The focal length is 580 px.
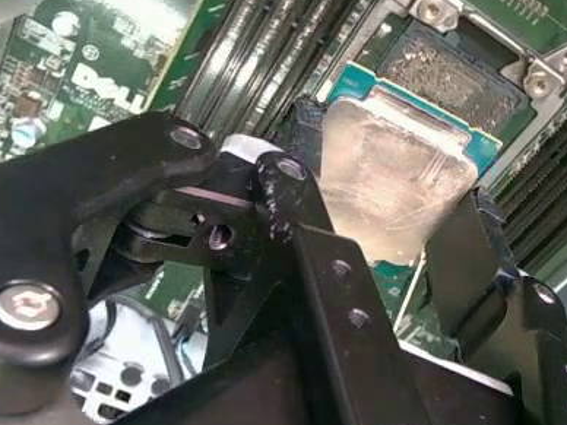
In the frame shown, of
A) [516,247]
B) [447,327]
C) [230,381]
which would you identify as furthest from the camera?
[516,247]

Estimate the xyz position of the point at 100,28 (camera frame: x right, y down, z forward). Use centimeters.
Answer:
(-6.0, -6.1, 20.0)

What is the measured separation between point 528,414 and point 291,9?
0.146 metres

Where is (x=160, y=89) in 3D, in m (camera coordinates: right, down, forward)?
(-0.036, -0.036, 0.176)

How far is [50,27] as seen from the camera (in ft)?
0.660

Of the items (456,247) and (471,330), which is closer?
(471,330)

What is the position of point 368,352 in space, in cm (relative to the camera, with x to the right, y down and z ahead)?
(1.1, 1.8, 7.3)

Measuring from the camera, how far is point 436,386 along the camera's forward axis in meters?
0.082

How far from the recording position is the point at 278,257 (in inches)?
3.64

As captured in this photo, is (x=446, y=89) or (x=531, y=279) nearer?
(x=531, y=279)

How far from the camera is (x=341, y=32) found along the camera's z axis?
19.1 cm

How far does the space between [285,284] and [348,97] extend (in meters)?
0.063

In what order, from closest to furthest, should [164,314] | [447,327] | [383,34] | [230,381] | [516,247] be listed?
[230,381] < [447,327] < [383,34] < [516,247] < [164,314]

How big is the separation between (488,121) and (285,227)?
132 mm

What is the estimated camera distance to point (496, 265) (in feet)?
0.398

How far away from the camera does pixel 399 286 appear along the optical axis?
9.82 inches

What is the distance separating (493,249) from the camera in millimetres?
126

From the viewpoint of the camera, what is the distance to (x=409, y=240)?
0.155 meters

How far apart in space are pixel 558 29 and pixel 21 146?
0.198m

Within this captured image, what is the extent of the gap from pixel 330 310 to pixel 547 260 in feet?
0.620

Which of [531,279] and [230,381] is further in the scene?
[531,279]

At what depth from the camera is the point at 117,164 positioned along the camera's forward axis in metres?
0.092

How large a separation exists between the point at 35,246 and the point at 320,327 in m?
0.035
